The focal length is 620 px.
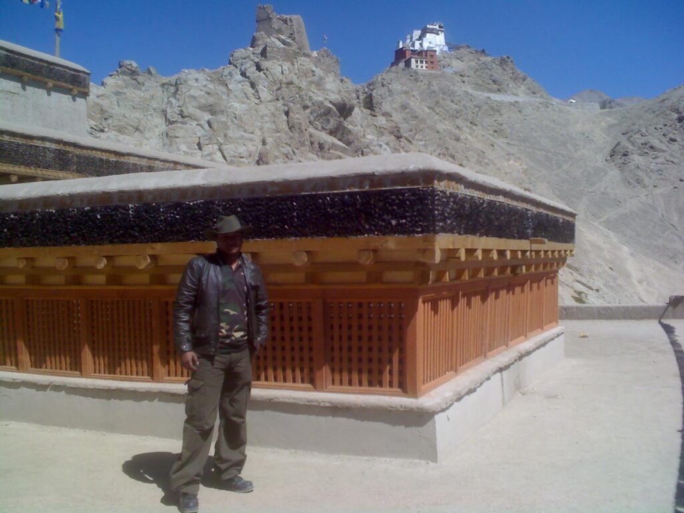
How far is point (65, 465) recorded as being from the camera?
624cm

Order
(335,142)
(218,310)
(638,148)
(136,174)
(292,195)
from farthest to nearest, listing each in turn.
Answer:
(638,148), (335,142), (136,174), (292,195), (218,310)

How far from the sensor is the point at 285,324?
6586mm

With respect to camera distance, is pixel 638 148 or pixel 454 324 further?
pixel 638 148

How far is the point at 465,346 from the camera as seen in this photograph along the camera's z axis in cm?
762

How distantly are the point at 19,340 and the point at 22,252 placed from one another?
1296 mm

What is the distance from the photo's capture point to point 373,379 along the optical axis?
6.30m

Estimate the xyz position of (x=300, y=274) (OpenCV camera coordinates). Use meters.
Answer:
(-0.43, 0.19, 6.55)

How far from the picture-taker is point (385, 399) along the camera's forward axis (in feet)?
20.0

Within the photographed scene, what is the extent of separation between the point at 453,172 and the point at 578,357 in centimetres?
877

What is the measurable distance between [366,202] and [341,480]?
257cm

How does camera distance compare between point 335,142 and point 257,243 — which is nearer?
point 257,243

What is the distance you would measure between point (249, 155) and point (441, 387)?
30.0 metres

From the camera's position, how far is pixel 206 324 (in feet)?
16.8

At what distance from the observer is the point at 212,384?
5180 mm

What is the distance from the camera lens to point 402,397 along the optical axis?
6113 millimetres

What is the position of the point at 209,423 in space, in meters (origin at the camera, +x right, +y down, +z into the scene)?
(-1.10, 1.38, 5.16)

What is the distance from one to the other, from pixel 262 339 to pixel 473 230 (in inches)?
100

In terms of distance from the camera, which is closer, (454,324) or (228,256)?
(228,256)

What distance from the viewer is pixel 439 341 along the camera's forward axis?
674cm

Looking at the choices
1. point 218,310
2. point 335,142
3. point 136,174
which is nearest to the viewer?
point 218,310

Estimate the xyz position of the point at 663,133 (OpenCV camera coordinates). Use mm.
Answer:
(31857, -12141, 61844)

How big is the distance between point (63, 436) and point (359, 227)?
436 centimetres
